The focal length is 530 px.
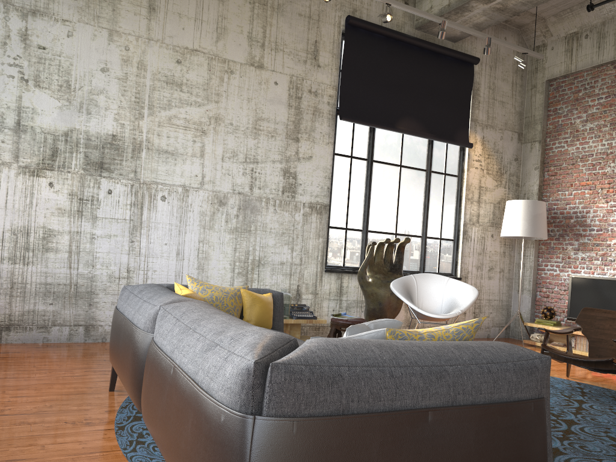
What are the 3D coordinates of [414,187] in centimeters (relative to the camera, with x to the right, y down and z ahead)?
(164, -93, 822)

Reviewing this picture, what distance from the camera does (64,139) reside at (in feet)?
19.0

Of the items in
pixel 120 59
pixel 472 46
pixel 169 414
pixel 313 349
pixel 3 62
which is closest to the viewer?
pixel 313 349

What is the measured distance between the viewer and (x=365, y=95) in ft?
25.0

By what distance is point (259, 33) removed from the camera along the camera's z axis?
684 cm

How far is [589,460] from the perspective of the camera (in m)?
3.27

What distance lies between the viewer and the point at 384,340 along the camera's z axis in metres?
1.94

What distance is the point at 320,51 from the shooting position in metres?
7.27

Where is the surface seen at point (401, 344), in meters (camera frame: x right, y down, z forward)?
(0.33, 0.34, 1.91)

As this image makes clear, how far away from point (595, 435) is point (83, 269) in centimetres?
512

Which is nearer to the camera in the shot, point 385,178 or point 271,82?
point 271,82

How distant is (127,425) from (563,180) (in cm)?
772

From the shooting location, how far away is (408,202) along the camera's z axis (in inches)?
322

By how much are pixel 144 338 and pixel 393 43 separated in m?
6.44

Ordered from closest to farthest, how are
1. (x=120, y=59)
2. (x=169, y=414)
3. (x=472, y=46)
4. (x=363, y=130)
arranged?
(x=169, y=414)
(x=120, y=59)
(x=363, y=130)
(x=472, y=46)

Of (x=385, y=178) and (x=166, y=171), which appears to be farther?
(x=385, y=178)

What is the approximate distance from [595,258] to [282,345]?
299 inches

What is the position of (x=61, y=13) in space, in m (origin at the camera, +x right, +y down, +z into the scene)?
(-2.66, -2.53, 5.75)

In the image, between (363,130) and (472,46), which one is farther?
(472,46)

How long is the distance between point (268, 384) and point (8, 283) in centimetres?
502

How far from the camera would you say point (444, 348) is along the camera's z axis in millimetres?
1955

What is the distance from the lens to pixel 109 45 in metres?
5.99

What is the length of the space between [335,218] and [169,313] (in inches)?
200
